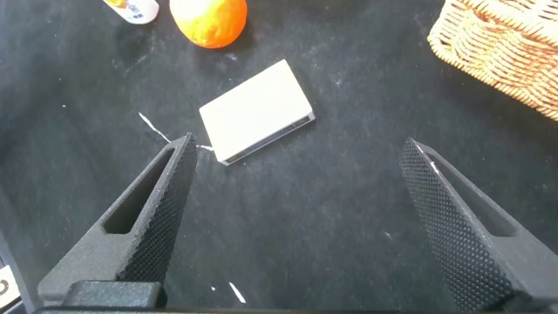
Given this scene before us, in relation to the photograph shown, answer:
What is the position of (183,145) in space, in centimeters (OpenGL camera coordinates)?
(-3.7, 0.6, -11.3)

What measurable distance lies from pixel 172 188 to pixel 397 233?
182 mm

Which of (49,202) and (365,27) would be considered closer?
(365,27)

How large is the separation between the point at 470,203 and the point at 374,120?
0.528 ft

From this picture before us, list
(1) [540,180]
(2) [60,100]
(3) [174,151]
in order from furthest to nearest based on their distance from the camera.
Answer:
(2) [60,100] → (1) [540,180] → (3) [174,151]

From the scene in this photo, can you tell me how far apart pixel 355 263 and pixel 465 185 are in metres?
0.15

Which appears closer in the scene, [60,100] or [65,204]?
[65,204]

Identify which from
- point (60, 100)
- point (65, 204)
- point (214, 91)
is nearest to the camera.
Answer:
point (214, 91)

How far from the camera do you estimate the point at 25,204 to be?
0.34 meters

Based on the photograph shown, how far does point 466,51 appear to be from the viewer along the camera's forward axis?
0.21 meters

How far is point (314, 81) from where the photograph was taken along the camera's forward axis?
0.27 metres

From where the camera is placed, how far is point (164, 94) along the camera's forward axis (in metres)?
0.32

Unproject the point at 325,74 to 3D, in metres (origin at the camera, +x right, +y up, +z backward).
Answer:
(0.046, 0.081, -0.269)

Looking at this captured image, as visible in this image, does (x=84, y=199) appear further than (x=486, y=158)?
Yes

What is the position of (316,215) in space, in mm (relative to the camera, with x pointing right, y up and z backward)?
(33, -47, -239)

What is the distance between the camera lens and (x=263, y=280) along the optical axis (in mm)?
238

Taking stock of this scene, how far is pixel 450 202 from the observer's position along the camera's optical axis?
0.09m

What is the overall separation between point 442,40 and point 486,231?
212 millimetres

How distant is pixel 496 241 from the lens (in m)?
0.07

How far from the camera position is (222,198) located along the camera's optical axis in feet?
0.88

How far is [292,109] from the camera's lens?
25.1cm

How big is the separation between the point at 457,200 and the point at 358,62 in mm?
203

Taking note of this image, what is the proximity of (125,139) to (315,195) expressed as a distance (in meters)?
0.23
